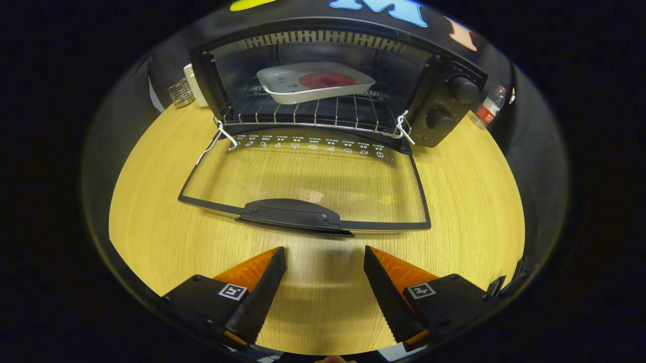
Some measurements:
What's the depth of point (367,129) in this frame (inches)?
The camera is 7.3 in from point (367,129).

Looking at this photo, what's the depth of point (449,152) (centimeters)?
Looks like 22.9 cm.

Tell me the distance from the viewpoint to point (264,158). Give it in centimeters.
20.7 cm from the camera.

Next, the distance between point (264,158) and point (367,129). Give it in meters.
Somewhere around 0.141 m.

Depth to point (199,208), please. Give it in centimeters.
It's roughly 16.2 cm from the lens.

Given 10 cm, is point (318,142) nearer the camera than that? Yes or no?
No.

